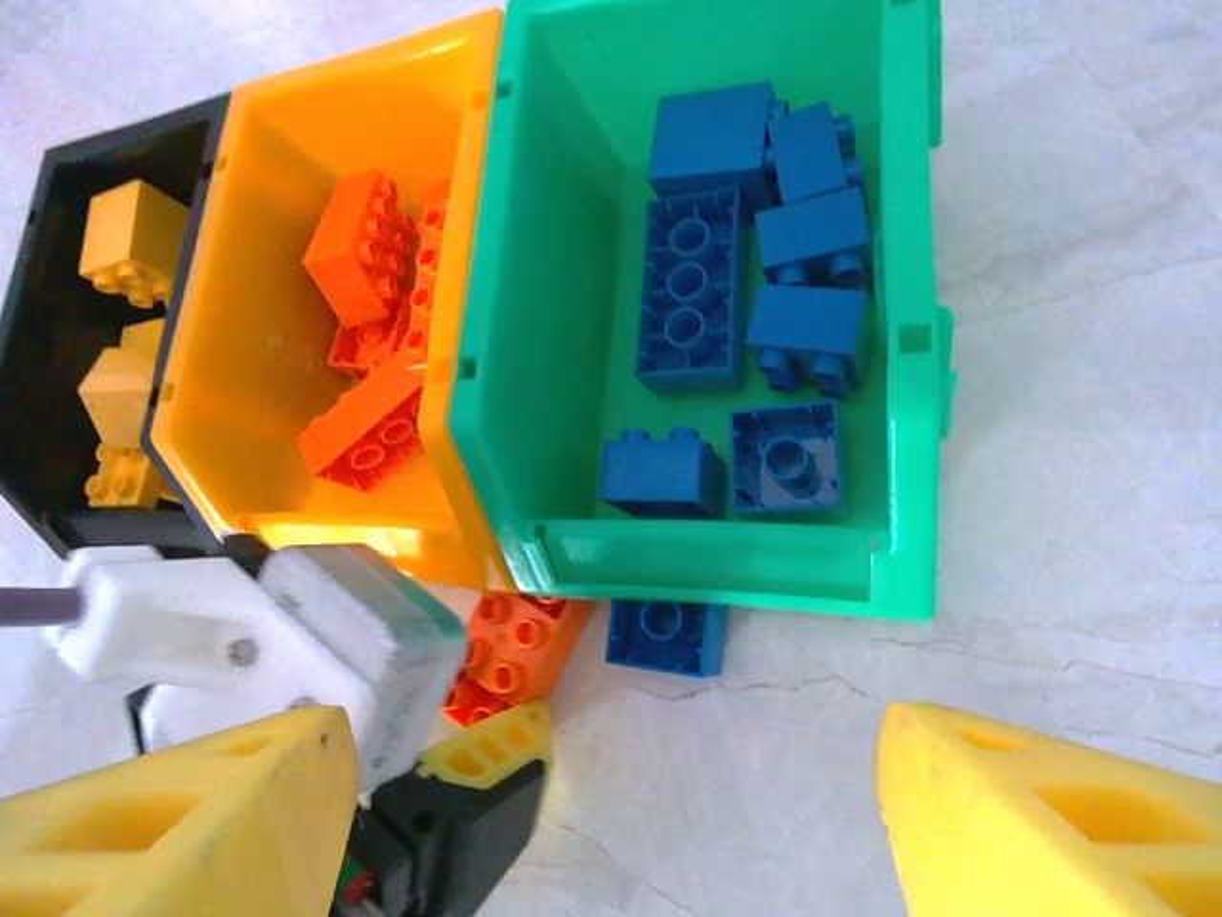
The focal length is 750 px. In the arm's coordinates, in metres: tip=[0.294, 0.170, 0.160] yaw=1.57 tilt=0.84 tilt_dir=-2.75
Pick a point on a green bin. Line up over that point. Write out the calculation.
Green bin: pixel (554, 249)
Where the gripper would land: (807, 711)
Offset right in the picture ≈ -0.054 m
Offset up in the picture ≈ 0.136 m
Picture right, in the arm's axes = (cos(yaw), sin(yaw)) = (cos(1.57), sin(1.57)) = (0.001, 1.000)
Picture up, in the arm's axes = (-sin(yaw), cos(yaw)) = (-1.000, 0.001)
Move = offset right · picture right + offset up · picture up = -0.054 · (0.001, 1.000) + 0.136 · (-1.000, 0.001) = (-0.136, -0.054) m
Target = tip + move = (0.294, 0.170) + (-0.136, -0.054) = (0.158, 0.116) m
Length of the move = √((-0.136)² + (-0.054)²) = 0.146 m
Lined up before moving (within 0.02 m)? 0.146 ≥ 0.02, so no
